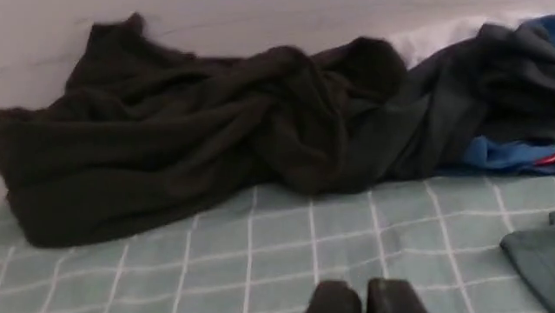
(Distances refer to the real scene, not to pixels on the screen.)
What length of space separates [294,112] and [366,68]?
0.090 meters

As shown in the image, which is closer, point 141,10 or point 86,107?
point 86,107

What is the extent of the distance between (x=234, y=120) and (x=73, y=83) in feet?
0.563

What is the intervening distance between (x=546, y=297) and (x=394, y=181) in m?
0.205

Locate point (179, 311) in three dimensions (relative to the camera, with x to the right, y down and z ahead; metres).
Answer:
(-0.066, 0.105, 0.540)

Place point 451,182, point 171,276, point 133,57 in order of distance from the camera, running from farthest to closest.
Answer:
point 133,57 → point 451,182 → point 171,276

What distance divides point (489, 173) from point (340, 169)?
0.414ft

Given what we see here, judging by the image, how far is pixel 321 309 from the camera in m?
0.103

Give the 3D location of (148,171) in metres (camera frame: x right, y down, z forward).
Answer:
(-0.101, 0.012, 0.631)

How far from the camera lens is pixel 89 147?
0.615 m

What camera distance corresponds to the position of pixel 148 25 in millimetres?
750

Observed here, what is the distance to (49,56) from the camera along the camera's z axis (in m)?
0.757

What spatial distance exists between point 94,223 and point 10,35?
227mm

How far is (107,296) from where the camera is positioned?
0.575 meters

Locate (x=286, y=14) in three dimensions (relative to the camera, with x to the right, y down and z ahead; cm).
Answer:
(0.8, -13.6, 75.1)

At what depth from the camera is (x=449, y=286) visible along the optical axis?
19.94 inches

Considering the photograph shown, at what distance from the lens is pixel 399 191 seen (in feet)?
2.078

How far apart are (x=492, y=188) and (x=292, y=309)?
201mm

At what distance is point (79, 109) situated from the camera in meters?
0.657

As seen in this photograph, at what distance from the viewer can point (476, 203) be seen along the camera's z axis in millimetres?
596

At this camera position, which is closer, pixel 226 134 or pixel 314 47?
pixel 226 134

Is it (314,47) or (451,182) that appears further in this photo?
(314,47)

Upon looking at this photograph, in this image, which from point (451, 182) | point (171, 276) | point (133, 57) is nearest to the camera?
point (171, 276)
